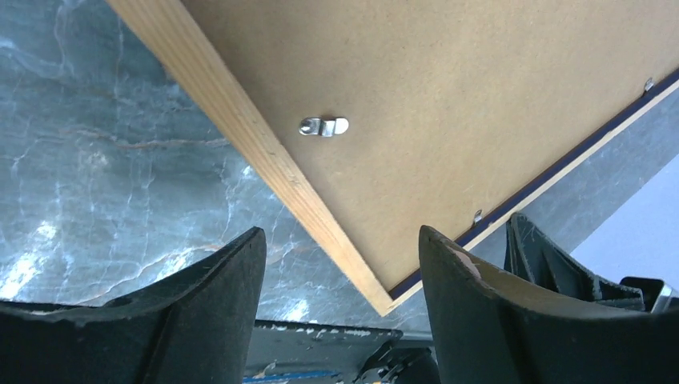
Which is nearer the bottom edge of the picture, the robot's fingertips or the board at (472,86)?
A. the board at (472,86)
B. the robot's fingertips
B
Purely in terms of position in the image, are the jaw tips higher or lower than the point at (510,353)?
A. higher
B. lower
A
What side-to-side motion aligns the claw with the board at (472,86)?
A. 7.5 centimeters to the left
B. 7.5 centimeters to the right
B
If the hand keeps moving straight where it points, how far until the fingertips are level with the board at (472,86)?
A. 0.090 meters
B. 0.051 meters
A
